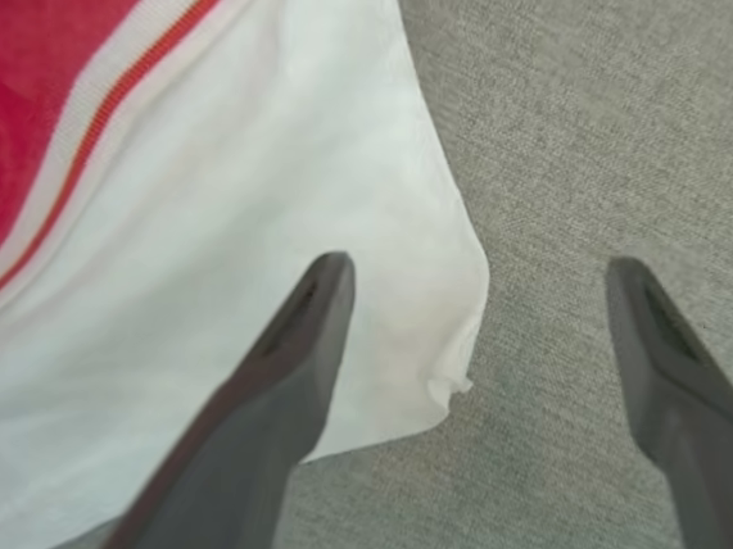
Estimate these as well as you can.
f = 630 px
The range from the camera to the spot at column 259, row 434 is 8 cm.
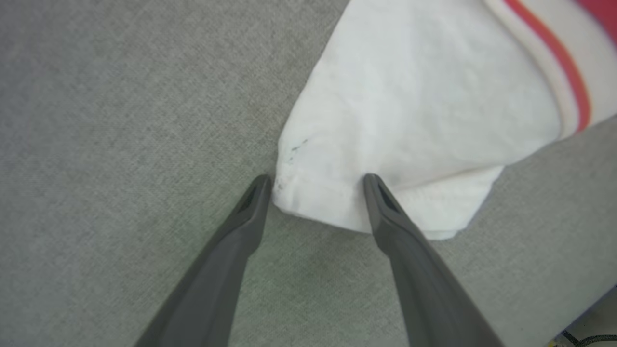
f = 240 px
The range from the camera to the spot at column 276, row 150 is 10 cm.
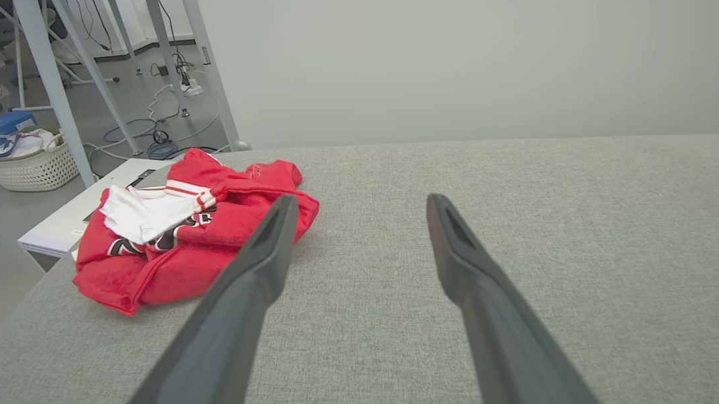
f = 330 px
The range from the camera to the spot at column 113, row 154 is 126 cm.
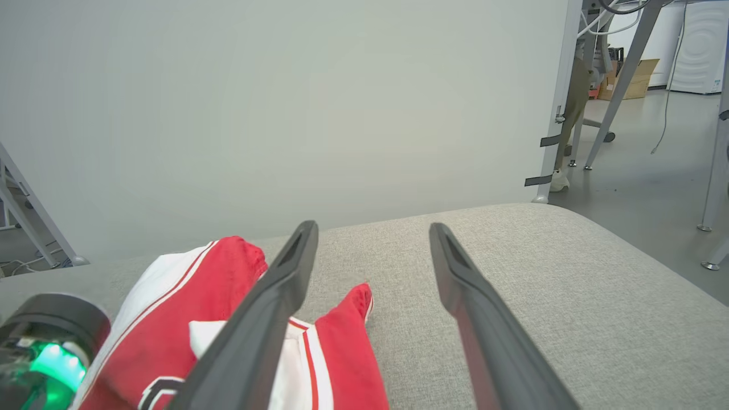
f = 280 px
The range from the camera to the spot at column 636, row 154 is 158 cm.
